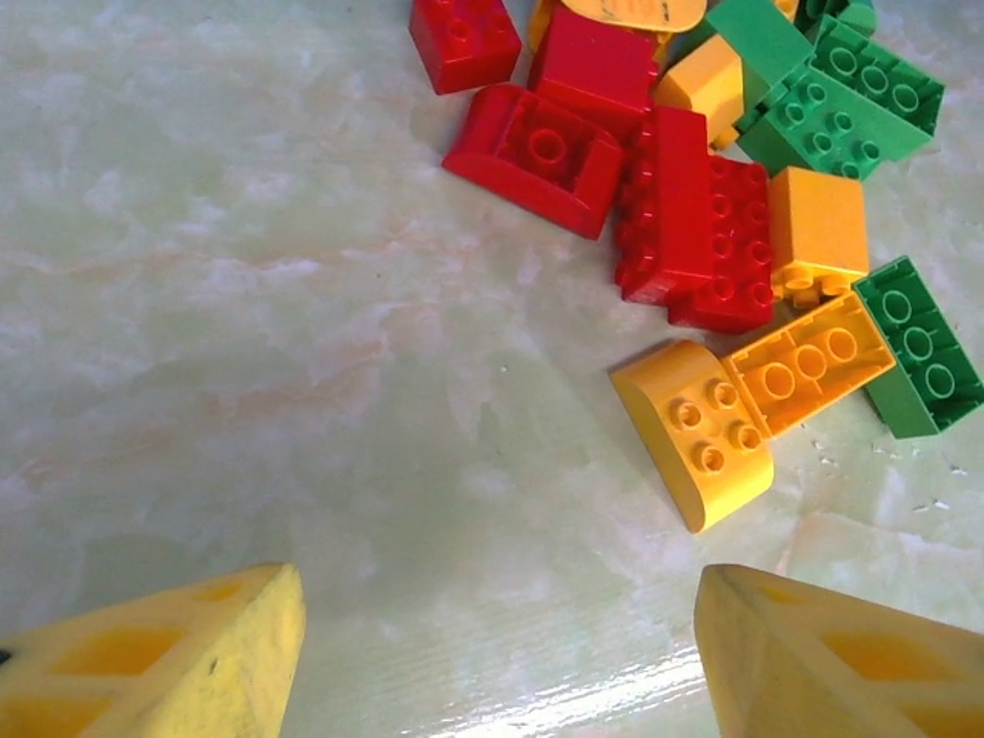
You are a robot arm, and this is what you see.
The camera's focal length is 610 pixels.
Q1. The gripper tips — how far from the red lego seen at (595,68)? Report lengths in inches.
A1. I estimate 7.1 inches.

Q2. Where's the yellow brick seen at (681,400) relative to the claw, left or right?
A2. Pretty sure it's right.

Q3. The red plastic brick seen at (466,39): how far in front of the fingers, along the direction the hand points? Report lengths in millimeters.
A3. About 173 millimeters.

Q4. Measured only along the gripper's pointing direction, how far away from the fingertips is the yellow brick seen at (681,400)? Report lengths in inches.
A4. 4.1 inches in the pointing direction.

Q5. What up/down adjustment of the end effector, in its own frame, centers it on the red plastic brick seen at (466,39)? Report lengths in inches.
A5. It's 2.8 inches up in the gripper's frame.

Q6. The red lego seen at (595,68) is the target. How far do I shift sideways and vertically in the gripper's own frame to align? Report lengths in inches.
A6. Shift 1.3 inches right and 2.4 inches up.

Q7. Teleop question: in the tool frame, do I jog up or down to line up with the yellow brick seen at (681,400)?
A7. Move the gripper down.

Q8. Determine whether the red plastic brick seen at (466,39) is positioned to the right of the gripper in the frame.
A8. No.

